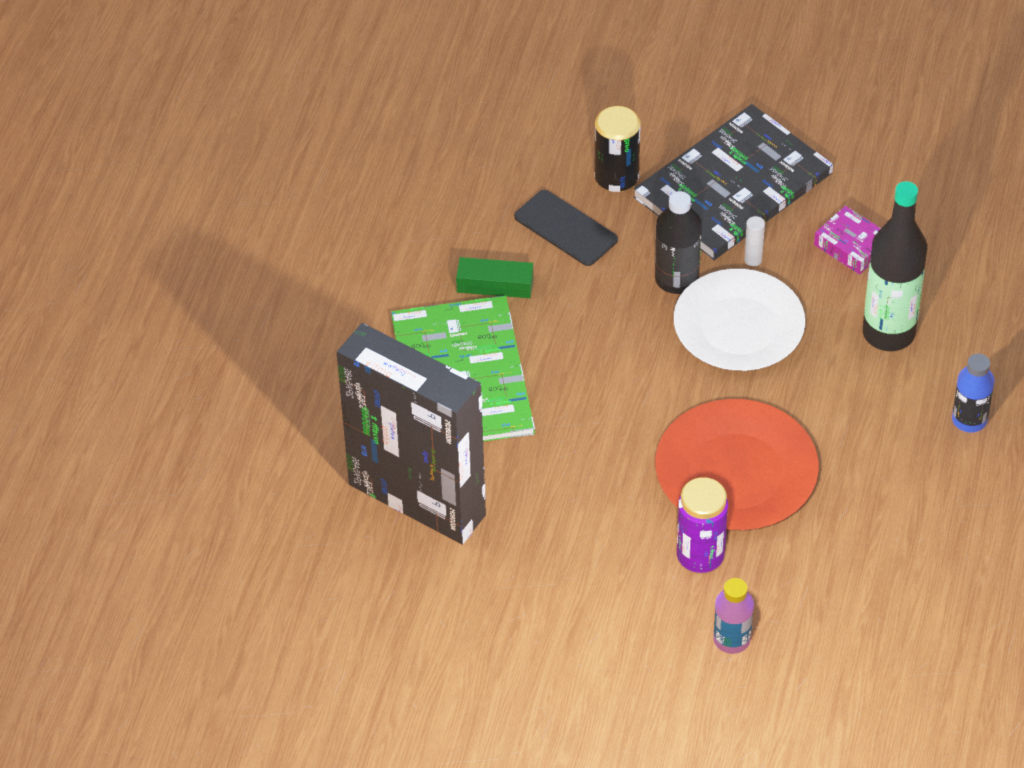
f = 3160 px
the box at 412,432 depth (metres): 4.14
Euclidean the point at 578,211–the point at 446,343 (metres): 0.31
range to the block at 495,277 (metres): 4.51
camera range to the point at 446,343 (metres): 4.47
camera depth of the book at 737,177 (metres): 4.64
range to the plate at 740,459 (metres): 4.35
